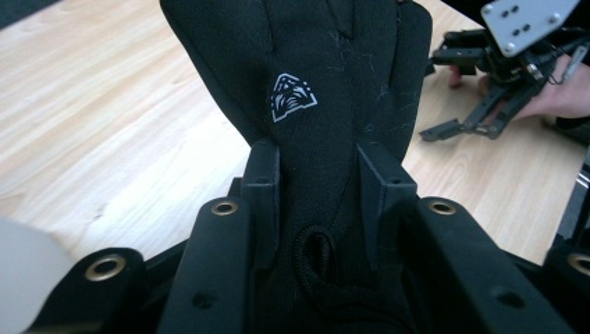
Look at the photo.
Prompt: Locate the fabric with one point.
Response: (316,188)

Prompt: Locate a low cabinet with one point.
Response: I don't see the low cabinet anywhere in the frame.

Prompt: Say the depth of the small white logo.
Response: Approximately 10.4 centimeters.

